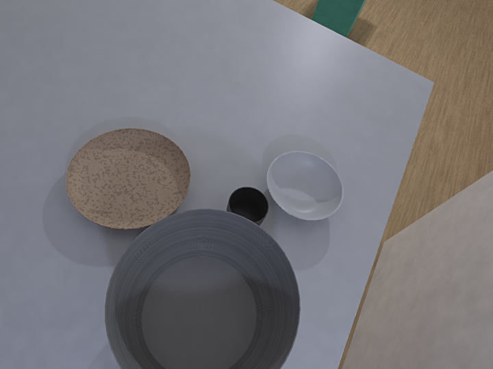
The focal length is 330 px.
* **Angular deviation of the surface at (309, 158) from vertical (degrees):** 28°
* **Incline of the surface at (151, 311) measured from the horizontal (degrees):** 0°
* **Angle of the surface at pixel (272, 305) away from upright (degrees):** 18°
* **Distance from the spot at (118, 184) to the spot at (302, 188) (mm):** 310 mm
